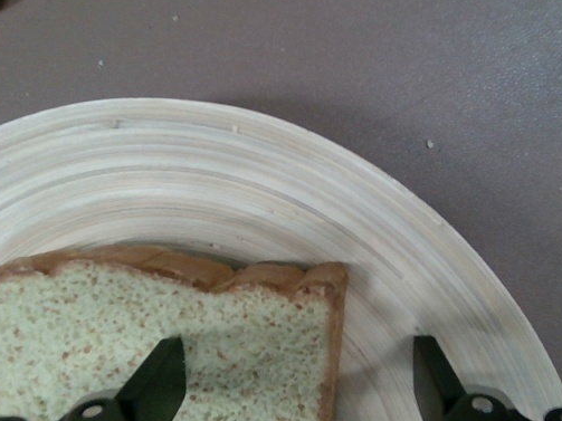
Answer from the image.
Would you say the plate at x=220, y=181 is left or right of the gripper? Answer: Confirmed: left.
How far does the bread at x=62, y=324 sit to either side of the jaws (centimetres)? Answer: 8.2 centimetres left to line up with the bread at x=62, y=324.
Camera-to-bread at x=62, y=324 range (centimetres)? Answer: Looks like 15.0 centimetres.
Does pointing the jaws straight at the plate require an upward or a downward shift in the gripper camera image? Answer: The gripper should go up.
